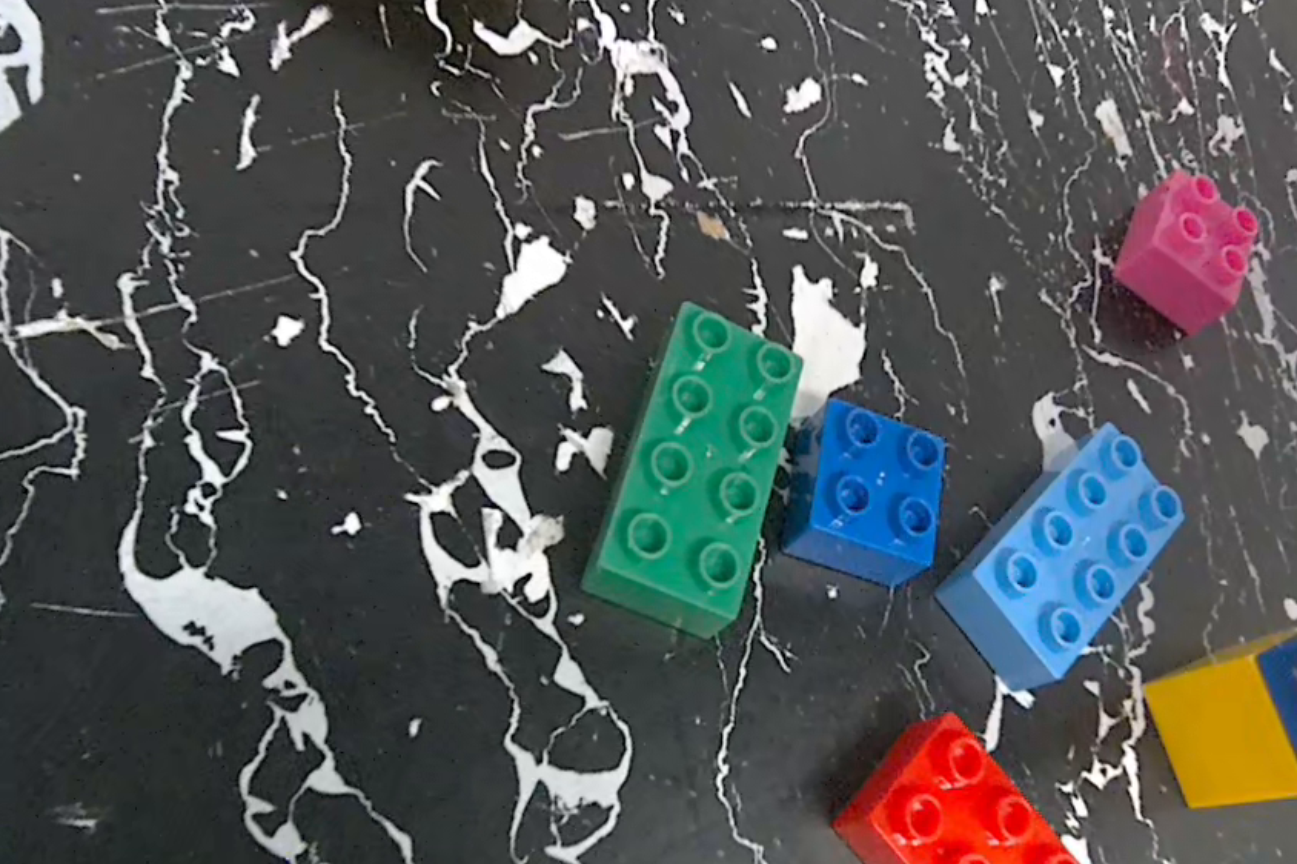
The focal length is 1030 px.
- the green brick at column 695, row 471 physical width: 3.1 centimetres
- the yellow brick at column 1217, row 720 depth from viewpoint: 25.6 centimetres
- the green brick at column 695, row 471 size along longest axis: 6.5 centimetres
- the pink brick at column 1187, row 252 width estimate: 3.7 centimetres
- the green brick at column 695, row 471 distance to camera: 22.2 centimetres
